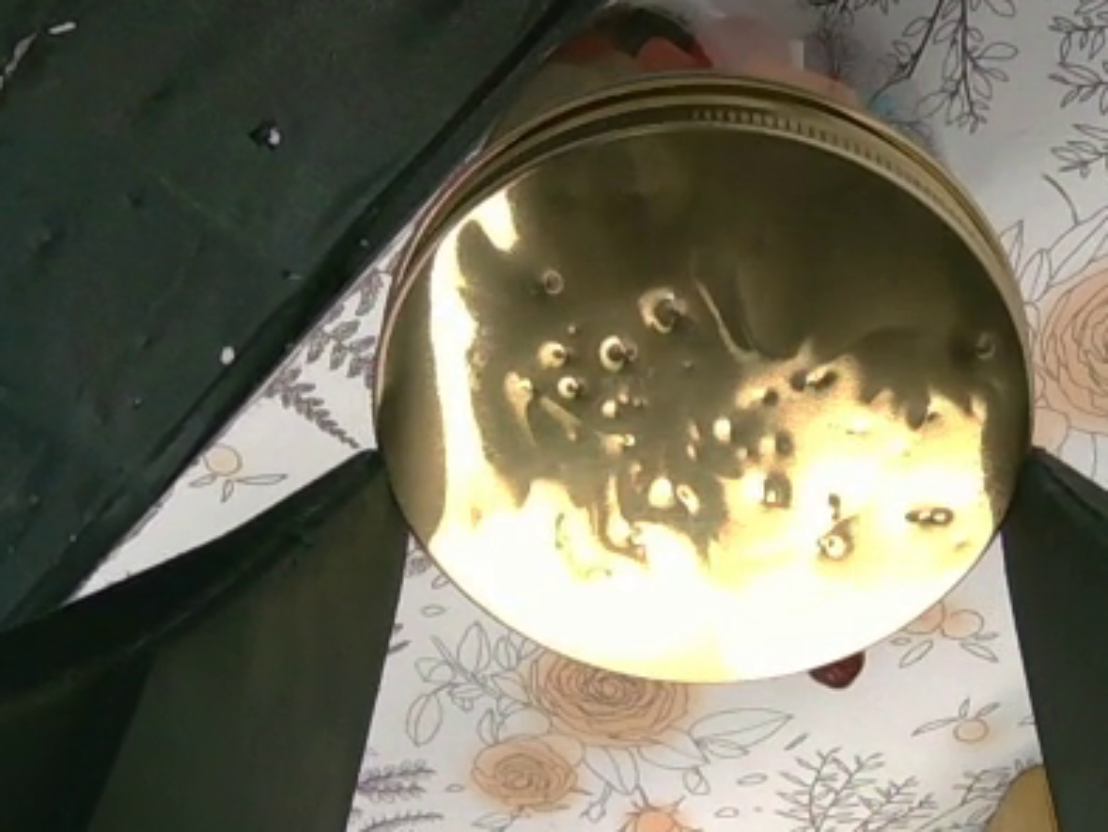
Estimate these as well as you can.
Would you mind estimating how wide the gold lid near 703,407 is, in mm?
78 mm
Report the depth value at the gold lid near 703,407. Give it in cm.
13.4 cm
